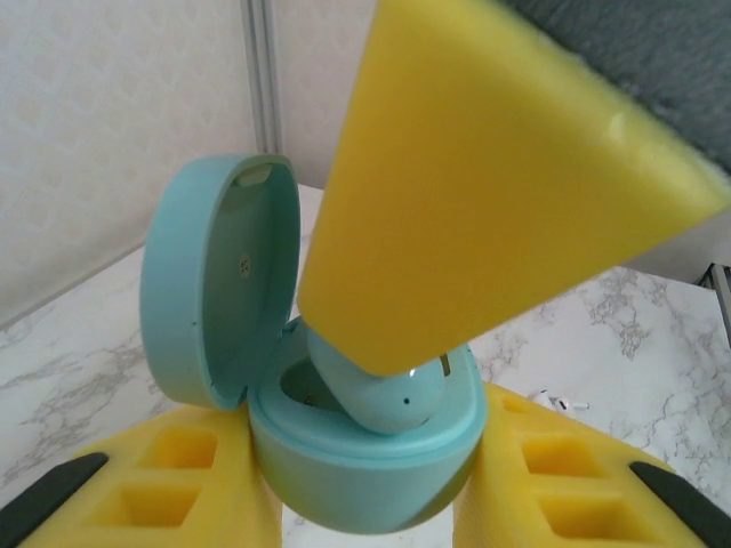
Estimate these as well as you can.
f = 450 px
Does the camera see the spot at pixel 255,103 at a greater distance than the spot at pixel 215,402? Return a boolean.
true
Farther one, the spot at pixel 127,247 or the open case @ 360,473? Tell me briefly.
The spot at pixel 127,247 is further away.
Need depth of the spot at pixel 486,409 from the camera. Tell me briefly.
Close to 69 mm.
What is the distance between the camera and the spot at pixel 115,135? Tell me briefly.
Around 562 mm.
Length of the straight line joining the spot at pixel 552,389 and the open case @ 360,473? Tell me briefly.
423 mm
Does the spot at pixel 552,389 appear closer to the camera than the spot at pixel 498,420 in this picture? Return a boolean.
false
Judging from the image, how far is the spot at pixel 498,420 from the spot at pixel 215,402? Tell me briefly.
Roughly 43 mm in a straight line.
